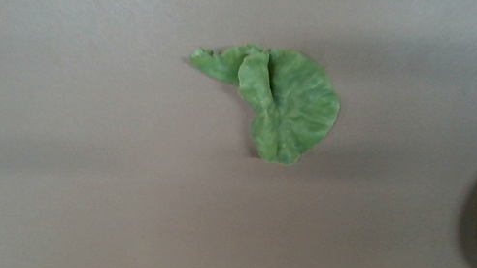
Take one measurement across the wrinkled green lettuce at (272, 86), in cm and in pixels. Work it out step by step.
Actual size ≈ 11.9 cm
Edge pixels: (242, 46), (315, 144)
Apparent size = sqrt((315 - 242)^2 + (144 - 46)^2) = 122 px
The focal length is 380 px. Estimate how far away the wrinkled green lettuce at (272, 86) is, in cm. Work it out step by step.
Distance from the camera = focal length * actual size / apparent size = 380 * 11.9 / 122 = 37.1 cm
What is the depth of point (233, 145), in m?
0.382
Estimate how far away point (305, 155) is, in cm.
38.5
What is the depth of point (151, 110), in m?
0.369
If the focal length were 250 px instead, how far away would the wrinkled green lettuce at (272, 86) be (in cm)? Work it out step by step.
Distance from the camera = focal length * actual size / apparent size = 250 * 11.9 / 122 = 24.4 cm
